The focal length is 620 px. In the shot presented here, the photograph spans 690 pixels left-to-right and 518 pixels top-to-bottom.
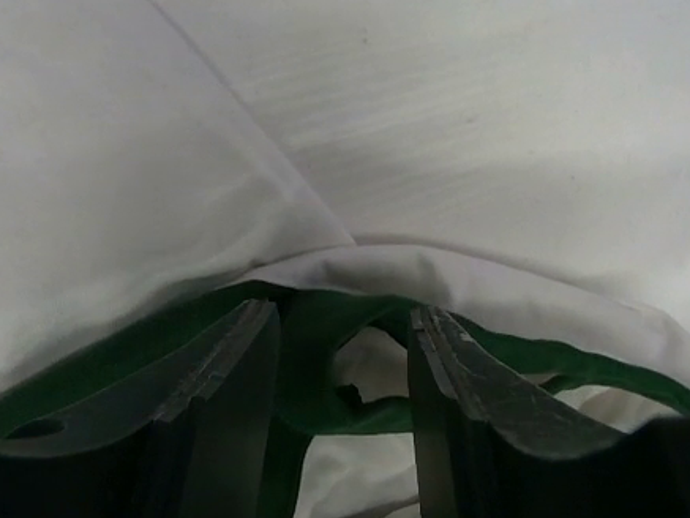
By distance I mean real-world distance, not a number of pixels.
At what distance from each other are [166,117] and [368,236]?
76 mm

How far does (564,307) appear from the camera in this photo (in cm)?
24.3

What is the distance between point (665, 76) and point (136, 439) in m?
0.234

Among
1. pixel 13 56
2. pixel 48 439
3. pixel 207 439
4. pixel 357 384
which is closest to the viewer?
pixel 48 439

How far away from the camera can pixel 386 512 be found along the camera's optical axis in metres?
0.224

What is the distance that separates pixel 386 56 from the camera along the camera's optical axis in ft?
0.594

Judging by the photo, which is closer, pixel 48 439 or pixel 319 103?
pixel 48 439

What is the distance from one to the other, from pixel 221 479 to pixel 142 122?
3.94 inches

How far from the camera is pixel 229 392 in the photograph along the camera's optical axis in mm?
106

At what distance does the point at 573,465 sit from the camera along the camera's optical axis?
0.149 ft

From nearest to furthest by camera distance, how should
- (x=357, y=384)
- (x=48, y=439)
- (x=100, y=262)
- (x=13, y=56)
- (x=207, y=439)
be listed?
(x=48, y=439) → (x=207, y=439) → (x=13, y=56) → (x=100, y=262) → (x=357, y=384)

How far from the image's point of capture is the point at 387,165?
0.198 metres

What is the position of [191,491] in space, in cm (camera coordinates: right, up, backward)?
(-2.1, -3.2, -8.5)

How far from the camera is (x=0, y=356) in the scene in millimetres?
170

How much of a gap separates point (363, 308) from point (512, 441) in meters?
0.113

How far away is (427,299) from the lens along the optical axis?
21.9 centimetres

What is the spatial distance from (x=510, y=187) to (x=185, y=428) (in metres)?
0.170

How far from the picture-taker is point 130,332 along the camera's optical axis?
6.82 inches

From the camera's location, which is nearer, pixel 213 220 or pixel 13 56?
pixel 13 56

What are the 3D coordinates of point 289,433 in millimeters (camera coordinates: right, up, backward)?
(-17, -55, -197)

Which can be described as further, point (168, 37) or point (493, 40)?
point (493, 40)

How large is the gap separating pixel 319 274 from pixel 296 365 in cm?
3.0

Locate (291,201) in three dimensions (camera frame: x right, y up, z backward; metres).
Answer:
(-0.016, 0.018, -0.190)
